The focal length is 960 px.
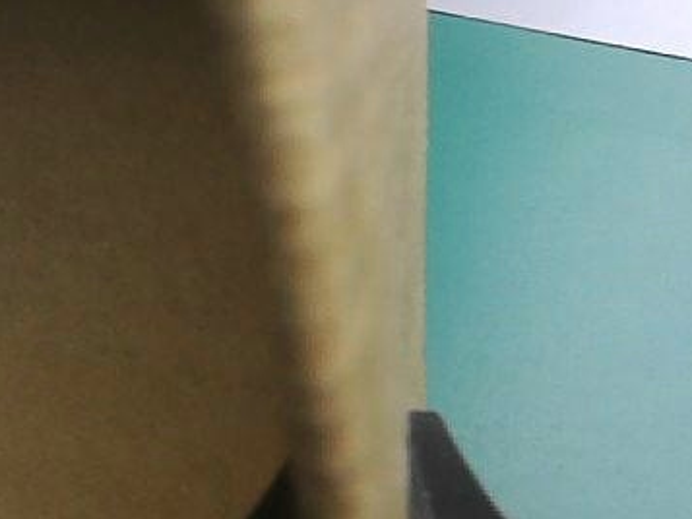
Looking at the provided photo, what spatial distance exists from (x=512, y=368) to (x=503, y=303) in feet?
0.113

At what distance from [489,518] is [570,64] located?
0.468 m

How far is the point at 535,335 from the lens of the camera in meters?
0.446

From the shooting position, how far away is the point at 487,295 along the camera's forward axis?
46.1 cm

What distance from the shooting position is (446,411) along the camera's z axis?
0.433 metres

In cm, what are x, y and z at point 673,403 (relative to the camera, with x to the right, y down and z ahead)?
(14.3, 6.3, 42.1)

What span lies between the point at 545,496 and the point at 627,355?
7.7 centimetres

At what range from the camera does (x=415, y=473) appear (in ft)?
0.332

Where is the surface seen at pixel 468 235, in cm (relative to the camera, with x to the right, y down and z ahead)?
(6.1, -1.2, 47.9)

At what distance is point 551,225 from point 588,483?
0.429 ft

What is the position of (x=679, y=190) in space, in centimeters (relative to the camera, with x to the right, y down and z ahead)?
(16.6, -3.4, 47.6)

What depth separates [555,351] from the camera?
0.440 meters

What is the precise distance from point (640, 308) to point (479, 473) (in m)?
0.110

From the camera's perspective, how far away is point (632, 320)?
44.3 cm

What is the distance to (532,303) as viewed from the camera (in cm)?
45.5

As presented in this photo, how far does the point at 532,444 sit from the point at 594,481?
0.097 ft

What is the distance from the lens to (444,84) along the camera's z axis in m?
0.533

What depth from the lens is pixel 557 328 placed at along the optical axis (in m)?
0.446
